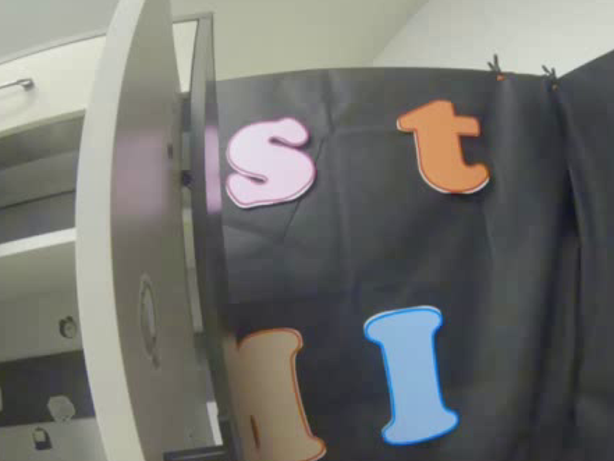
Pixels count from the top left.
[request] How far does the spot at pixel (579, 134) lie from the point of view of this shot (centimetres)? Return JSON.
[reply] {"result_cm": 58.6}
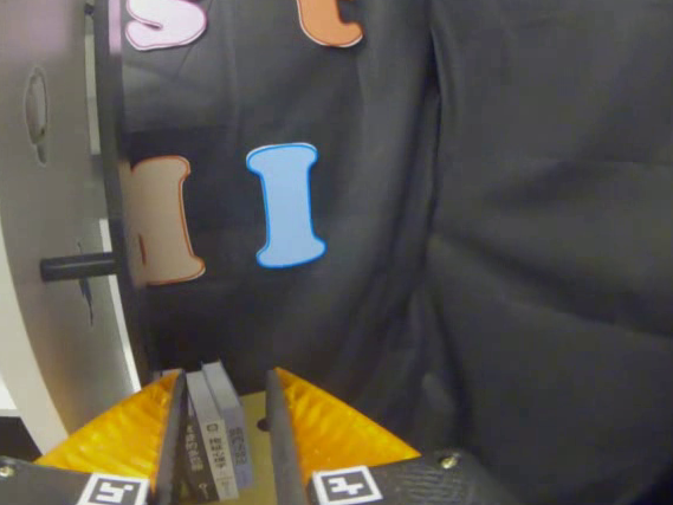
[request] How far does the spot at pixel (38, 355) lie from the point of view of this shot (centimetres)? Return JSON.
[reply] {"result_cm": 6.4}
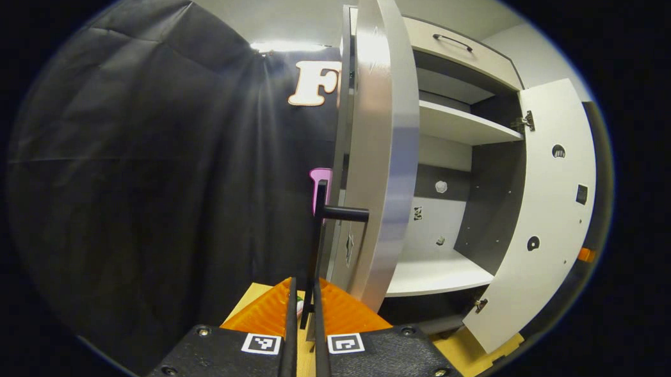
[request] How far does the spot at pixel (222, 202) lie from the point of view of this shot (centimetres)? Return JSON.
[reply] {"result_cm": 76.7}
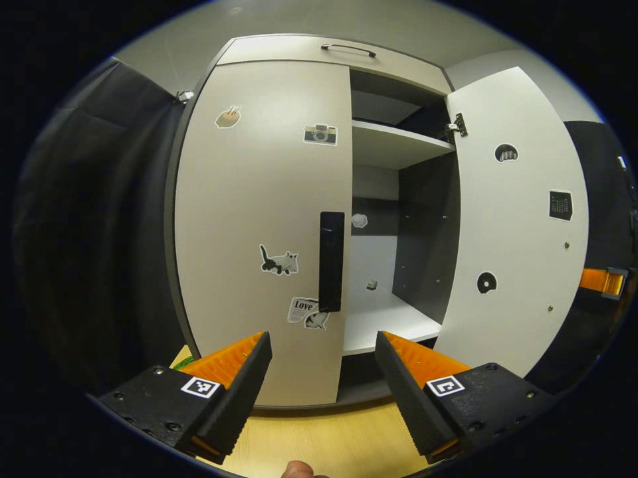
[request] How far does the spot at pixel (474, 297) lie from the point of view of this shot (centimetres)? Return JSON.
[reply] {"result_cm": 30.1}
